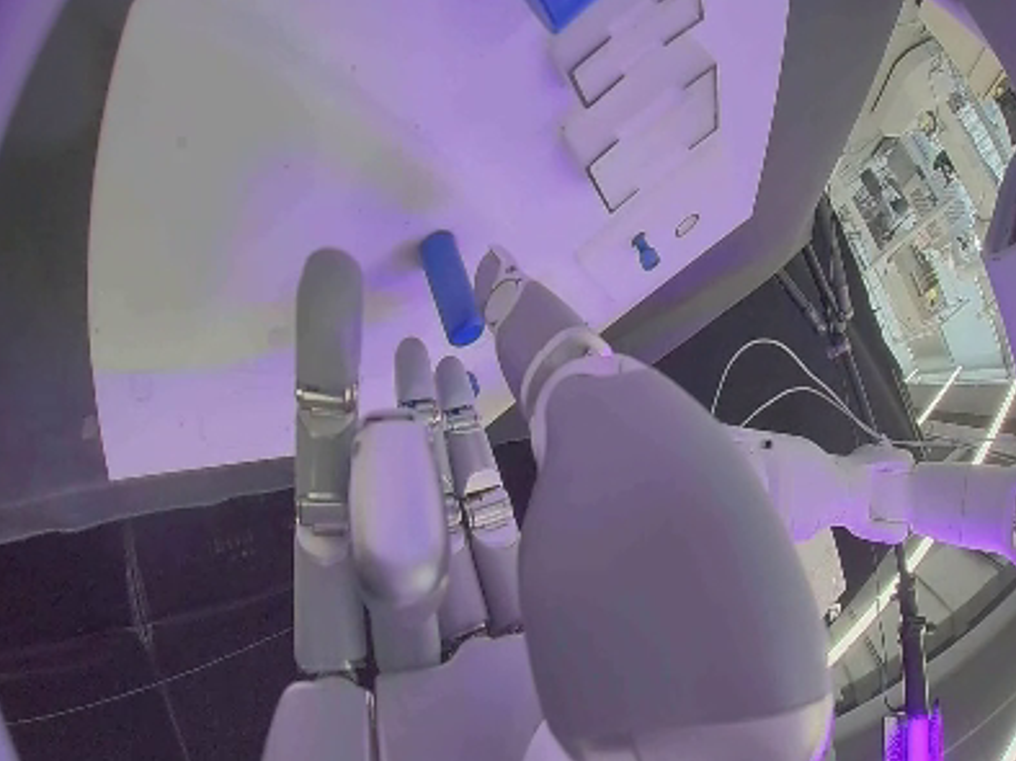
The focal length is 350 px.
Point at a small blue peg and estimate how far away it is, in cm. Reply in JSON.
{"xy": [452, 287], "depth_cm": 12.6}
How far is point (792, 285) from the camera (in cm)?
62.5
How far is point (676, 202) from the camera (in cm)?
21.2
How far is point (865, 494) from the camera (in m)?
0.36
